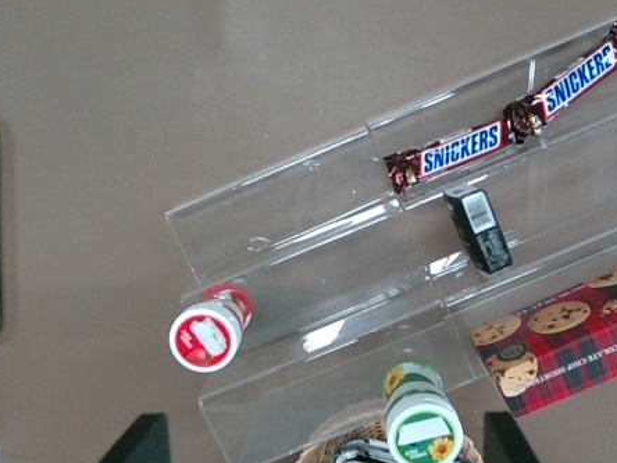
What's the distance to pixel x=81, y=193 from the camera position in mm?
601 mm

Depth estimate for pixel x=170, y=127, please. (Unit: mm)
582 mm

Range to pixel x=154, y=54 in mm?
574 mm

